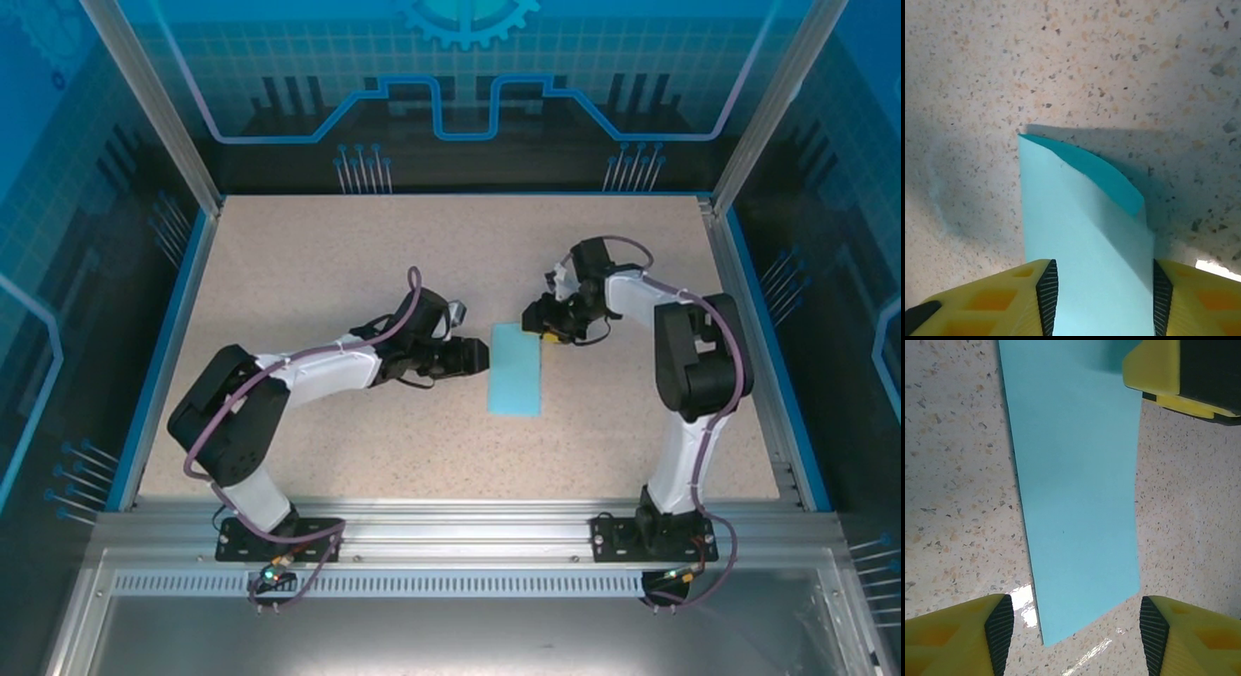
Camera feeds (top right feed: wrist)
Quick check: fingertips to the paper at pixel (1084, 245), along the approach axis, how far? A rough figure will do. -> 4 cm.
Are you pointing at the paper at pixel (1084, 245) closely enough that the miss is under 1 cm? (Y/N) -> N.
